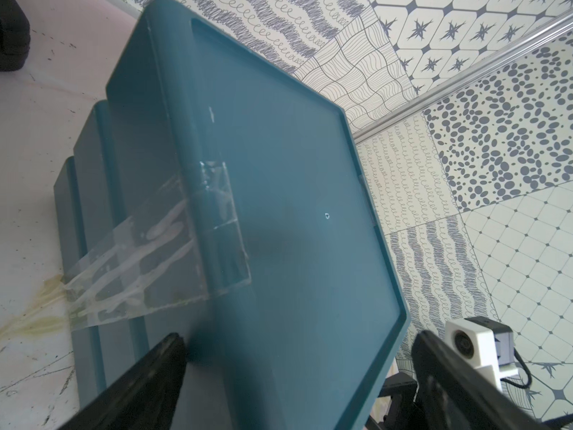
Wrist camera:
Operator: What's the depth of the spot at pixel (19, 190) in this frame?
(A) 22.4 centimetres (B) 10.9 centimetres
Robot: A
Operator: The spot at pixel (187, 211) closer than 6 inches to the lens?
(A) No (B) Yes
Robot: B
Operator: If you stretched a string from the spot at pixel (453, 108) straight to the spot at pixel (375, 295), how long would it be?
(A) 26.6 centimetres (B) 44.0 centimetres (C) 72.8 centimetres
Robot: C
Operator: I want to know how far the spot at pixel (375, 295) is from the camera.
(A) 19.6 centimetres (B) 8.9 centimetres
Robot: A
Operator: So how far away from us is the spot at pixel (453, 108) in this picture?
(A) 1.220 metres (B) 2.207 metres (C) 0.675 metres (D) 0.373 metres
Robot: C
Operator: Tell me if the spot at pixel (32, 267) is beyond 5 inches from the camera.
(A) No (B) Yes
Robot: B
